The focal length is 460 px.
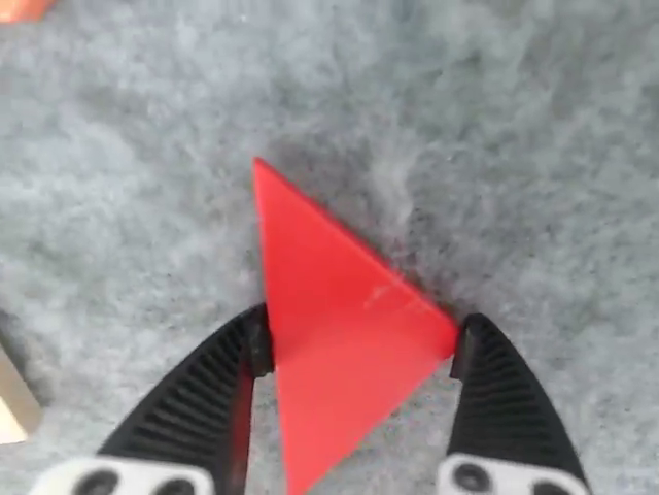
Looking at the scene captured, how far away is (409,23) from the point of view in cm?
9.2

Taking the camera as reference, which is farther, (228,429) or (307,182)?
(307,182)

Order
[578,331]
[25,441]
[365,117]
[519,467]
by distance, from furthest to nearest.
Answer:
[25,441]
[578,331]
[365,117]
[519,467]

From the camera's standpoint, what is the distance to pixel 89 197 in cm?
11.0

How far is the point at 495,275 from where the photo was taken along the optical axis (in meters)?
0.116

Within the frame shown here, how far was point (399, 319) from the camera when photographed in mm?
113

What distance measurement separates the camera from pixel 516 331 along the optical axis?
12.3 cm

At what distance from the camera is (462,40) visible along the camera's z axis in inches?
3.65

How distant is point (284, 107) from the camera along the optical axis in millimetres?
99

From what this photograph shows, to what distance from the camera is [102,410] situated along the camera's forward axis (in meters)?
0.141

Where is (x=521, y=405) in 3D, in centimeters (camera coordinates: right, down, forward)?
(3.5, 3.0, 9.0)

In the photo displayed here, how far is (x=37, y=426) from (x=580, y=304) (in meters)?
0.159

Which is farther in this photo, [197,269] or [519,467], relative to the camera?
[197,269]

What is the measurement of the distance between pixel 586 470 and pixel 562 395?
3.5cm

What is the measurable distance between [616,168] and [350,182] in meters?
0.059

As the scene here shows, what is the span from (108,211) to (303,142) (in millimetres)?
50

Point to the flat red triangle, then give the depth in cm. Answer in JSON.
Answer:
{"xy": [340, 310], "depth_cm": 11.2}

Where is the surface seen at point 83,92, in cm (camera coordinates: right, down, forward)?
(-5.5, -3.3, 10.0)
